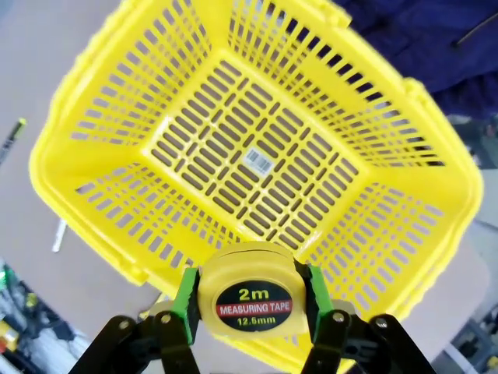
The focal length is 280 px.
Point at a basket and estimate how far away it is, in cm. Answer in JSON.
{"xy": [213, 124], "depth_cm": 36.5}
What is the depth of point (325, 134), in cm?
37.3
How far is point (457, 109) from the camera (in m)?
0.386
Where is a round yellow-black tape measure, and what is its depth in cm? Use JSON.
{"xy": [251, 292], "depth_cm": 12.2}
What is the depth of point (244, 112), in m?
0.364
